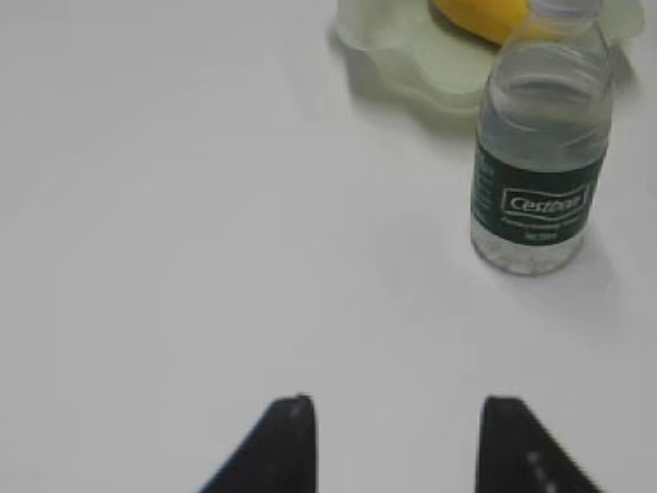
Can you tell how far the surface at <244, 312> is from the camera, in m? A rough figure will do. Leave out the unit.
0.44
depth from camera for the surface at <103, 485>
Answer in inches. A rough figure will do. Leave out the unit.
15
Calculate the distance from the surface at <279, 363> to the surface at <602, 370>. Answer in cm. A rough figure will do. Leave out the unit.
16
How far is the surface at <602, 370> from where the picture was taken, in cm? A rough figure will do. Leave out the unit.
41
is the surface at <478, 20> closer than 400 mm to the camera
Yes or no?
No.
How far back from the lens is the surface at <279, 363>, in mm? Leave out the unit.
418
